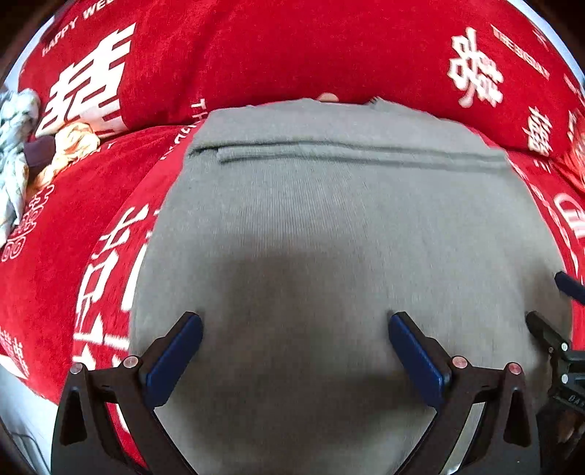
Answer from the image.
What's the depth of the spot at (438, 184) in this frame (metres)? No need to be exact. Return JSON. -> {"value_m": 0.17}
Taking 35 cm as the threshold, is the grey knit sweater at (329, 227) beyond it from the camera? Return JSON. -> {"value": false}
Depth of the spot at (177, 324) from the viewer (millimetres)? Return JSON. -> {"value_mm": 93}
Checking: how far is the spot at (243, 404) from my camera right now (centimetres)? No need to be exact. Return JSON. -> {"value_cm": 9}
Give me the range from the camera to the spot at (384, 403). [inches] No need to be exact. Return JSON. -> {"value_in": 3}
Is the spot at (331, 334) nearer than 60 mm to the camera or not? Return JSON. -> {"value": false}
